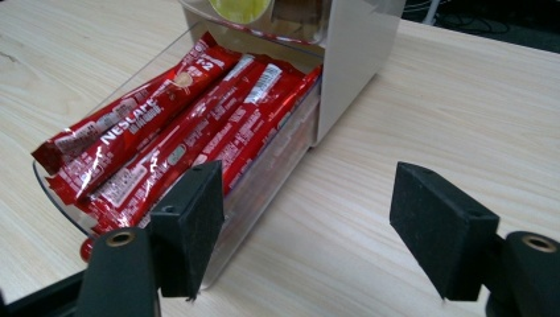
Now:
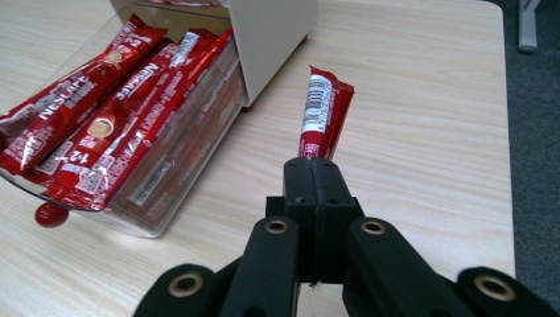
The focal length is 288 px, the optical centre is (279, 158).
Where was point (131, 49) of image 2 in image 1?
[202, 73]
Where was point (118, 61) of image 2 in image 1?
[188, 85]
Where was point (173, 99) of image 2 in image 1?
[251, 144]
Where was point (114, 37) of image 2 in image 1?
[184, 55]
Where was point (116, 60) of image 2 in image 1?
[186, 83]
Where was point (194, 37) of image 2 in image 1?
[277, 72]
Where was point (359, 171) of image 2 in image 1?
hidden
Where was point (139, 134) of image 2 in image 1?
hidden
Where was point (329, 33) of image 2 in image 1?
[398, 70]
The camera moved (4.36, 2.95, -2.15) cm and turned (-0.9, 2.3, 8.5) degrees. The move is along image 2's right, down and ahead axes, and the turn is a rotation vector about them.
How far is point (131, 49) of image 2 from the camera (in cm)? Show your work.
Match in image 1: (202, 73)
Lens distortion: small
With the camera's turn undone = (202, 73) rotated by (0.9, -2.3, -8.5) degrees = (177, 80)
Shift in x = 177 - 131 = 46 px
Pixels from centre = 177 - 279 = -102 px
Depth = (focal length · move right - pixels from centre · move ahead) / shift = (288 · 4.36 - (-102) · (-2.15)) / 46 = (1255.68 - 219.3) / 46 = 1036.38 / 46 = 22.5 cm
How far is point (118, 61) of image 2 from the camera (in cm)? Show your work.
Match in image 1: (188, 85)
Lens distortion: small
With the camera's turn undone = (188, 85) rotated by (0.9, -2.3, -8.5) degrees = (164, 94)
Shift in x = 164 - 118 = 46 px
Pixels from centre = 164 - 279 = -115 px
Depth = (focal length · move right - pixels from centre · move ahead) / shift = (288 · 4.36 - (-115) · (-2.15)) / 46 = (1255.68 - 247.25) / 46 = 1008.43 / 46 = 21.9 cm
